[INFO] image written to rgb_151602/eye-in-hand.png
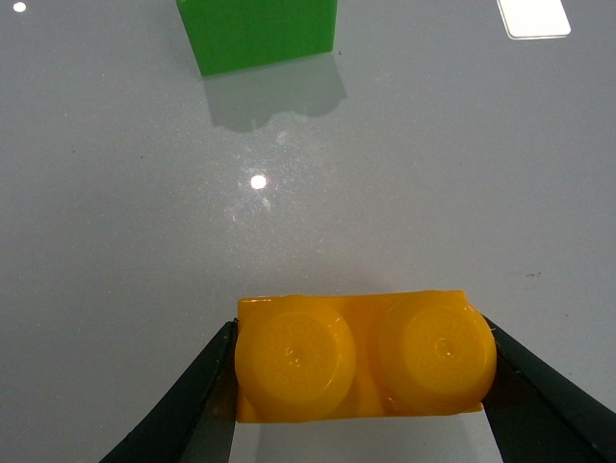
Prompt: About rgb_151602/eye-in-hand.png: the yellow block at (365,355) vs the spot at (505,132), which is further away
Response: the spot at (505,132)

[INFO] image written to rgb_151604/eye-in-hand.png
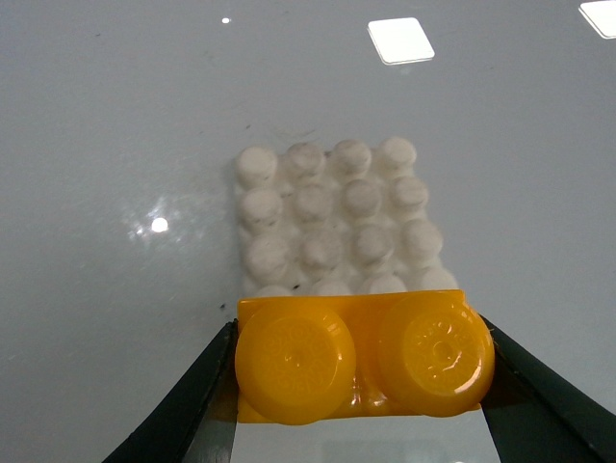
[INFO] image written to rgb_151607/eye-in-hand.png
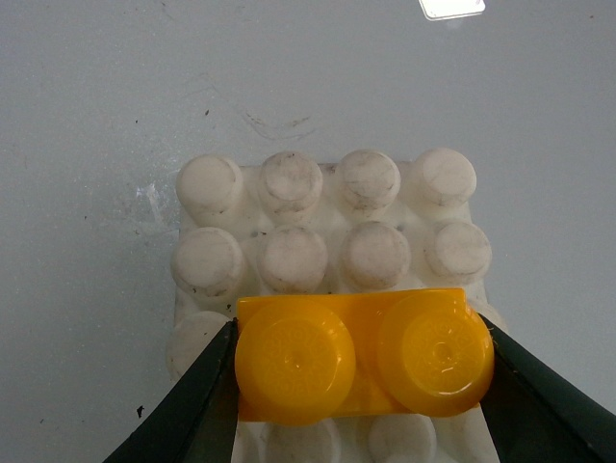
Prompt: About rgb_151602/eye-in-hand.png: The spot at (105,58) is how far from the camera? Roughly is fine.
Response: 19 centimetres

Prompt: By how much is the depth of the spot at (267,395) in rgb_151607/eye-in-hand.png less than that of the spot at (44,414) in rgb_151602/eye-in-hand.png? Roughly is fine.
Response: 6 centimetres

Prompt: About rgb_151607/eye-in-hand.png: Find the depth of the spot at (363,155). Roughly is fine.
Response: 13 centimetres

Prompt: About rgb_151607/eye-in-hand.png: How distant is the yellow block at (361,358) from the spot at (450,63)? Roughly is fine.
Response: 20 centimetres

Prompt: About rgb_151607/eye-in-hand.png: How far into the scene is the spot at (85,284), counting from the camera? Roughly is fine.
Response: 18 centimetres

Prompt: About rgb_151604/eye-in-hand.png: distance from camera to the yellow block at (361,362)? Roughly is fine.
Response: 9 centimetres

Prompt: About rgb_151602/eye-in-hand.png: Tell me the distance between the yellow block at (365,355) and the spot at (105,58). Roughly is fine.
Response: 20 centimetres

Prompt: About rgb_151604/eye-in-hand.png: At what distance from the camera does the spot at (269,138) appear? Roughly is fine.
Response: 29 centimetres

